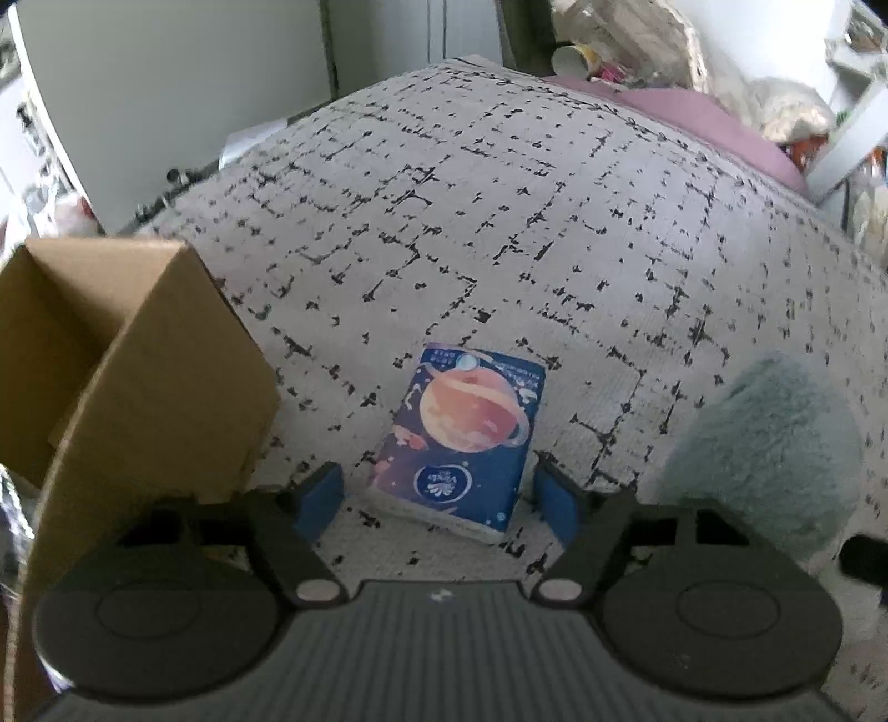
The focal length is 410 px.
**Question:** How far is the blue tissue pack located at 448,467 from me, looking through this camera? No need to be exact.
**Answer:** ~137mm

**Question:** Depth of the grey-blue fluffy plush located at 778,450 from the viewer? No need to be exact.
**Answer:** ~88mm

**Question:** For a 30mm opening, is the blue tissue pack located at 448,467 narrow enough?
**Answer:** no

